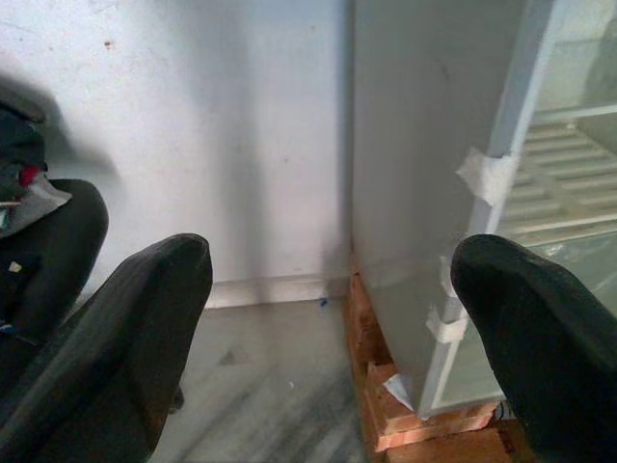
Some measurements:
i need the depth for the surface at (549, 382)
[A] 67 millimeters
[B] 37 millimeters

A

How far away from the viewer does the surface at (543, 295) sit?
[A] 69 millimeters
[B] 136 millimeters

A

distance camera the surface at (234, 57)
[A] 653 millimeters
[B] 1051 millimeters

A

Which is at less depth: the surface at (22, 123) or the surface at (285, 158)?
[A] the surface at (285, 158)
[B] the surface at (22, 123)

B

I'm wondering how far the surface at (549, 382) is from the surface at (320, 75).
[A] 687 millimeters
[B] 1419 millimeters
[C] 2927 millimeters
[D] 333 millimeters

A

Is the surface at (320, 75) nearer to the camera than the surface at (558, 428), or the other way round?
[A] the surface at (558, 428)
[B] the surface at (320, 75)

A

